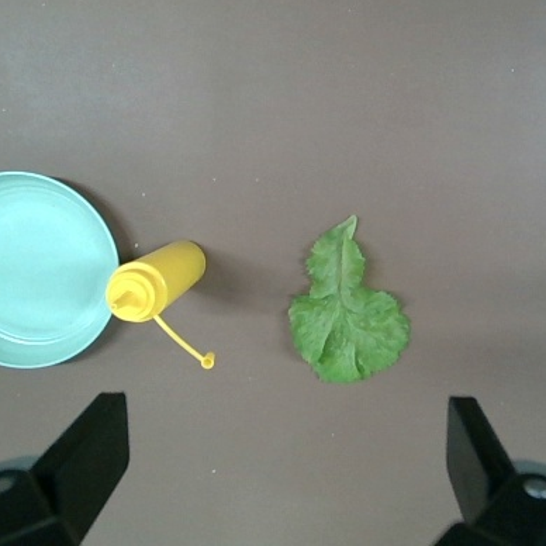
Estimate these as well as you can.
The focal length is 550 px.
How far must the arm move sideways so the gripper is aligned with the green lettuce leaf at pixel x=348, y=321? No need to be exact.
Roughly 3 centimetres to the right for the green lettuce leaf at pixel x=348, y=321.
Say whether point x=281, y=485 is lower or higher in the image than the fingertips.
In the image, point x=281, y=485 appears lower than the fingertips.
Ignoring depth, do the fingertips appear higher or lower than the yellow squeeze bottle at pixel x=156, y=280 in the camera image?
The fingertips are lower in the camera image.
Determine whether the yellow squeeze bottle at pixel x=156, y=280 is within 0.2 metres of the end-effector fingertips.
No.
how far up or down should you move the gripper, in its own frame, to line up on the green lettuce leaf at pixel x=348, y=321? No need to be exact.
The gripper's vertical error to the green lettuce leaf at pixel x=348, y=321, expressed in its own frame, is 10 centimetres down.
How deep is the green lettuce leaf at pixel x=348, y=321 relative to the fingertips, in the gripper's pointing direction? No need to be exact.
Around 38 centimetres to go.
